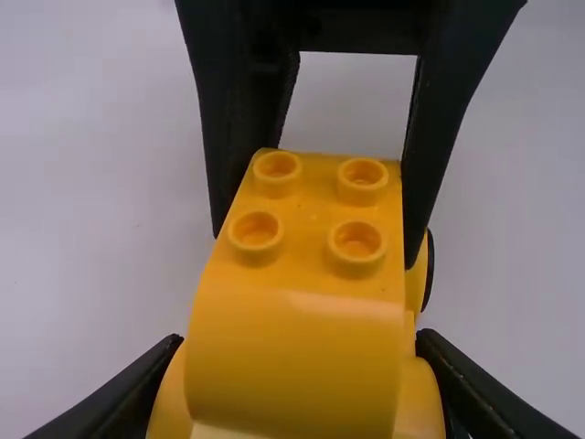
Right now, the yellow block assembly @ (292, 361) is 43 mm from the gripper tips.
